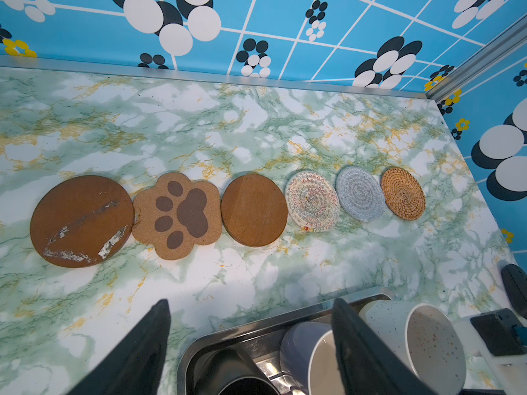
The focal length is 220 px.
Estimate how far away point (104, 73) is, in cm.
37.2
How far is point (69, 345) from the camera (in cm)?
24.5
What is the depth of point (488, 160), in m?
0.572
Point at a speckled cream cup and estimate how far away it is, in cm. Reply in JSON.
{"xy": [421, 329], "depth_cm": 30.7}
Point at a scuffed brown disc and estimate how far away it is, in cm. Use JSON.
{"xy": [83, 217], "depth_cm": 28.3}
